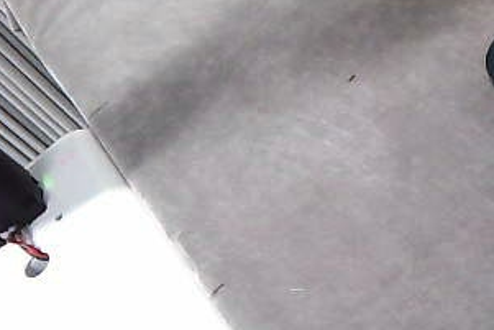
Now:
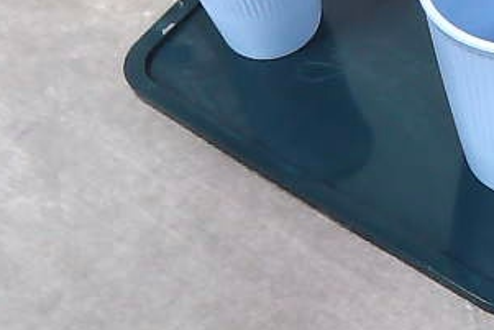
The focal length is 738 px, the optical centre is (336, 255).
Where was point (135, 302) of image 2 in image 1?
[471, 289]
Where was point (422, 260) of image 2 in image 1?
out of view
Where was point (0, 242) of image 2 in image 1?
[353, 214]
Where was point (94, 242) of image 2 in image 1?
[437, 225]
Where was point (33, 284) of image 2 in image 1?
[378, 257]
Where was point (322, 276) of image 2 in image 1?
out of view
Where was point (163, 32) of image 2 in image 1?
out of view
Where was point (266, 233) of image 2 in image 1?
out of view
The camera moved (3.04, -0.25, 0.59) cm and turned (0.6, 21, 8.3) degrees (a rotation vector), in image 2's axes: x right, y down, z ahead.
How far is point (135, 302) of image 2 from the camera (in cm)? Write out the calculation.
Same point in image 1: (471, 289)
Lens distortion: small
Without the rotation = (471, 289) rotated by (-0.6, -21, -8.3) degrees = (203, 297)
Disparity in x = 203 - 135 = 68 px
Pixels from centre = 203 - 336 = -133 px
Depth = (focal length · move right - pixels from centre · move ahead) / disparity = (738 · 3.04 - (-133) · 0.59) / 68 = (2243.52 - (-78.47)) / 68 = 2321.99 / 68 = 34.1 cm
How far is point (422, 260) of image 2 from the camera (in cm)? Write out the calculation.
Same point in image 1: out of view, so can't triangulate
Depth by eye ≈ 32.5 cm
